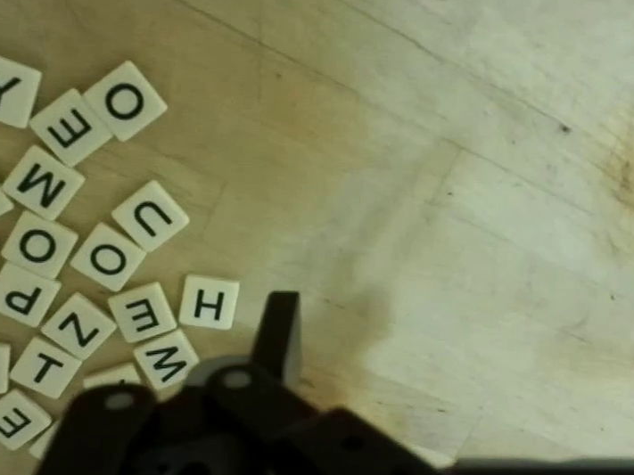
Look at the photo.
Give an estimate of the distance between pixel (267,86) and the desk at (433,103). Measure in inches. About 2.2 inches, straight-line.
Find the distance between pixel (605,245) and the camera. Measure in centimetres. 24.8 centimetres or so.
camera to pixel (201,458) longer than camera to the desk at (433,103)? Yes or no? No
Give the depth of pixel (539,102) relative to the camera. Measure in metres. About 0.227 metres.
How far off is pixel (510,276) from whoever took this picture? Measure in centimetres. It's about 24.8 centimetres away.
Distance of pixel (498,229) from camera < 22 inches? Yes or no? Yes
